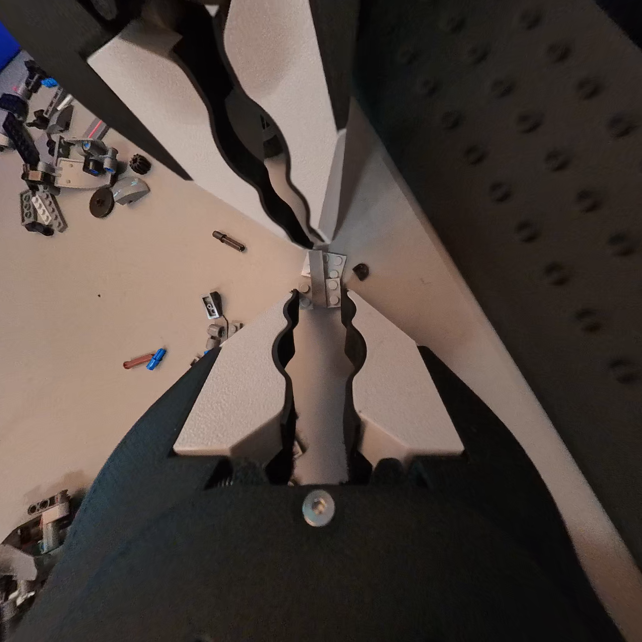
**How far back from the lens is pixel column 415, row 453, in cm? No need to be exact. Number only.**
6

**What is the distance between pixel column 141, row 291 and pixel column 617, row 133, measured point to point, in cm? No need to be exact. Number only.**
27

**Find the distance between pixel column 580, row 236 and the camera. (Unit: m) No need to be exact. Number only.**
0.11

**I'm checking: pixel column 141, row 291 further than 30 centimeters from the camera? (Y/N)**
N

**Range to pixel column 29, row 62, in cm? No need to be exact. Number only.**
25

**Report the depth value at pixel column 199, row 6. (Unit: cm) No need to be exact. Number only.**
9

